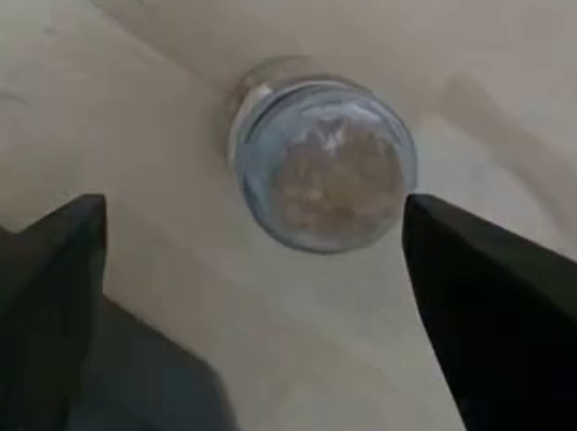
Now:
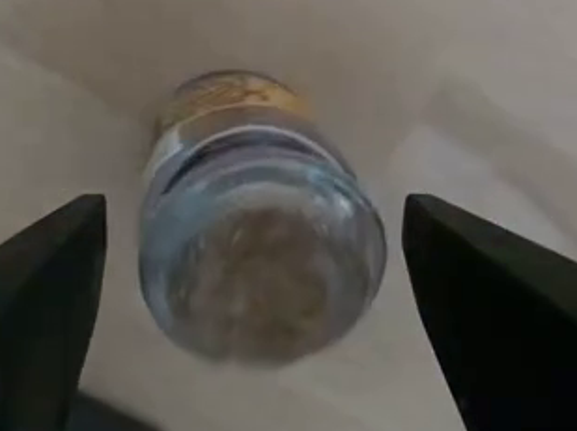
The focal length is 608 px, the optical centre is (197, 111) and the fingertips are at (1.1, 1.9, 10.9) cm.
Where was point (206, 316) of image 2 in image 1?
[292, 201]
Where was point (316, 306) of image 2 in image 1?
[368, 195]
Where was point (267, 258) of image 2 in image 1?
[338, 157]
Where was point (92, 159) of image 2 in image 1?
[180, 123]
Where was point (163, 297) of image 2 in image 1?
[261, 191]
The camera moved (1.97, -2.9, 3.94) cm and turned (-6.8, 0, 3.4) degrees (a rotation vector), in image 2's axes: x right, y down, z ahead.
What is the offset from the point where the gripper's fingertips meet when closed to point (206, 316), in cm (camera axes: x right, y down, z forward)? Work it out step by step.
Match in image 1: (292, 201)
Lens distortion: small
With the camera's turn undone = (292, 201) rotated by (6.8, 0, -3.4) degrees = (294, 123)
Parallax in y = 123 - 316 = -193 px
Pixels from centre = 123 - 111 = 12 px
Depth = (focal length * move down - pixels from centre * move ahead) / parallax = (608 * (-2.9) - 12 * 3.94) / (-193) = (-1763.2 - 47.28) / (-193) = -1810.48 / (-193) = 9.4 cm
Right of the camera = (x - centre x) * depth / focal length = (206 - 197) * 9.4 / 608 = 0.1 cm
Down from the camera = (y - centre y) * depth / focal length = (316 - 111) * 9.4 / 608 = 3.2 cm
From the fingertips = (right, down, depth) - fingertips = (0.1, 3.2, 9.4) - (1.1, 1.9, 10.9) = (-1.0, 1.3, -1.5) cm
Is that point where the fingertips would close? yes
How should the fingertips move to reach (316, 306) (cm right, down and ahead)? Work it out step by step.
Match in image 1: (368, 195)
Lens distortion: small
With the camera's turn undone = (368, 195) rotated by (6.8, 0, -3.4) degrees = (369, 112)
Parallax in y = 112 - 306 = -194 px
Pixels from centre = 112 - 111 = 1 px
Depth = (focal length * move down - pixels from centre * move ahead) / parallax = (608 * (-2.9) - 1 * 3.94) / (-194) = (-1763.2 - 3.94) / (-194) = -1767.14 / (-194) = 9.1 cm
Right of the camera = (x - centre x) * depth / focal length = (316 - 197) * 9.1 / 608 = 1.8 cm
Down from the camera = (y - centre y) * depth / focal length = (306 - 111) * 9.1 / 608 = 2.9 cm
From the fingertips = (right, down, depth) - fingertips = (1.8, 2.9, 9.1) - (1.1, 1.9, 10.9) = (0.7, 1.0, -1.8) cm
Is that point where the fingertips would close? yes
